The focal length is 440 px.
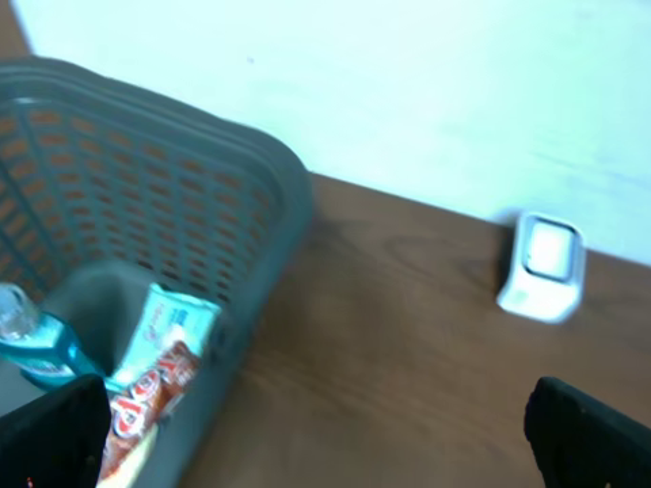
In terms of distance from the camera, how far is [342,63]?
563 millimetres

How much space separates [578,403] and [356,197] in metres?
0.62

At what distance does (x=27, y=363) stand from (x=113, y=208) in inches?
6.72

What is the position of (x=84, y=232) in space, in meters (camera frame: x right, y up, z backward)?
(-0.271, 0.013, -0.487)

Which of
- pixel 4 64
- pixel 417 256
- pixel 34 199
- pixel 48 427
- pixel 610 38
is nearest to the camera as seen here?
pixel 48 427

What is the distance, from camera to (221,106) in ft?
2.18

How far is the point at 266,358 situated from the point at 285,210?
0.28 meters

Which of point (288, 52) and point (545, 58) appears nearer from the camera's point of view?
point (545, 58)

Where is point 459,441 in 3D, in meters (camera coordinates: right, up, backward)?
(0.152, -0.224, -0.501)

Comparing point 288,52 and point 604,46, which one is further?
point 288,52

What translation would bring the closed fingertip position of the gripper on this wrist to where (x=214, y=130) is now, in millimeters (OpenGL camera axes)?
(-82, 121, -241)

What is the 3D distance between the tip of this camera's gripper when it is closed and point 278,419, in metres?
0.43

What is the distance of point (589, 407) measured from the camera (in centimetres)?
7.8

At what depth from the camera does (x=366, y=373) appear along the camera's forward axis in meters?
0.53

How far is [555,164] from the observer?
0.60 metres

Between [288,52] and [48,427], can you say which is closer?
[48,427]

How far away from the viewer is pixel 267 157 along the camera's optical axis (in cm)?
32.8

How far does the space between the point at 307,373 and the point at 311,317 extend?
0.07 m

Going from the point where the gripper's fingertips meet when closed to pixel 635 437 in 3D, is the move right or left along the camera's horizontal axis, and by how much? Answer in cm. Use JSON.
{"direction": "right", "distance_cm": 5.1}

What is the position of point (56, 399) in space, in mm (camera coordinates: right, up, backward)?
(-50, -29, -80)

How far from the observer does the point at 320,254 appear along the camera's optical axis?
2.049ft

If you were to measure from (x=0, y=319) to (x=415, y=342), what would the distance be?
1.439 feet

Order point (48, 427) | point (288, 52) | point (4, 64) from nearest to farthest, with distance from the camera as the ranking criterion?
1. point (48, 427)
2. point (4, 64)
3. point (288, 52)

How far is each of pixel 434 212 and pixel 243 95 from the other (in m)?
0.34

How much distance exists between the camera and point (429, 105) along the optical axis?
0.57m

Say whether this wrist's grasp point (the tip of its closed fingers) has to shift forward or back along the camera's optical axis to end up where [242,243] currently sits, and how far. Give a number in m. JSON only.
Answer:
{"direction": "forward", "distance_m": 0.323}

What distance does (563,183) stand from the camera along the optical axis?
2.019 feet
